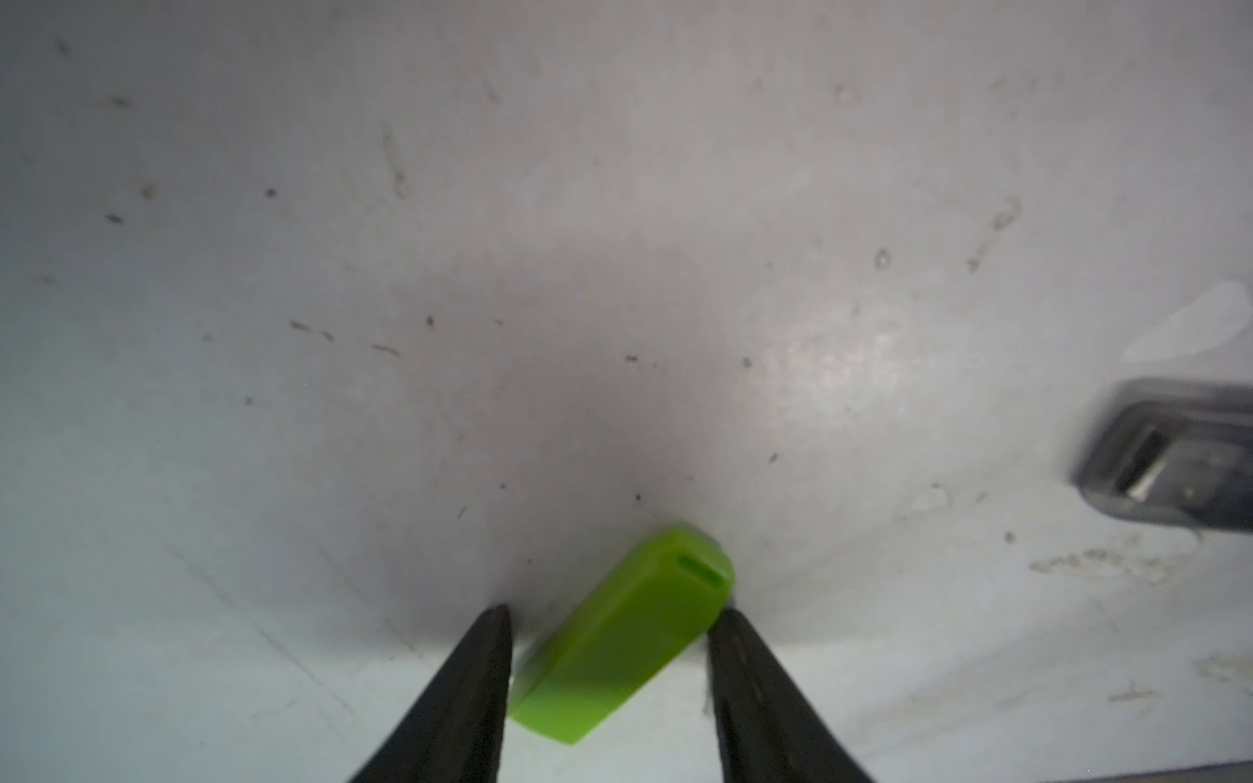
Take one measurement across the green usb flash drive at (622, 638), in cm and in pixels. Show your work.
True size ~ 2.0 cm
Opposite edges: (584, 600), (656, 673)
Size in the image = sqrt((656 - 584)**2 + (673 - 600)**2) = 103 px
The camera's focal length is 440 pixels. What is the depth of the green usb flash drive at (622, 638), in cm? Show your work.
Depth = focal length * true size / size in the image = 440 * 2.0 / 103 = 8.5 cm
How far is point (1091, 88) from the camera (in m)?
0.055
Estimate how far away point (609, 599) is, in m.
0.084
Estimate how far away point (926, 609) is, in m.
0.093
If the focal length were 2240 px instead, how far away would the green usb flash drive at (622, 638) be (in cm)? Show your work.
Depth = focal length * true size / size in the image = 2240 * 2.0 / 103 = 43.5 cm
